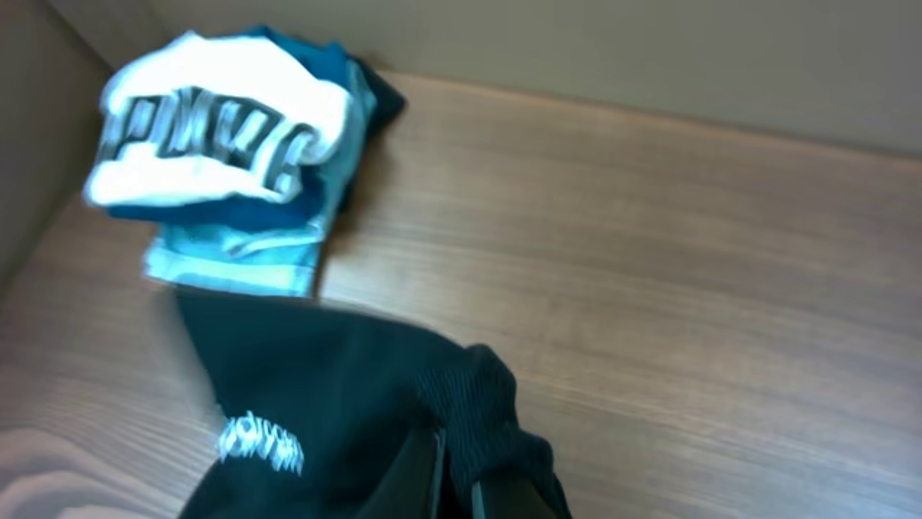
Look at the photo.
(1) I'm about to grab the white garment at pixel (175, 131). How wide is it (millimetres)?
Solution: 259mm
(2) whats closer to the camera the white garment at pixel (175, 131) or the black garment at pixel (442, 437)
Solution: the black garment
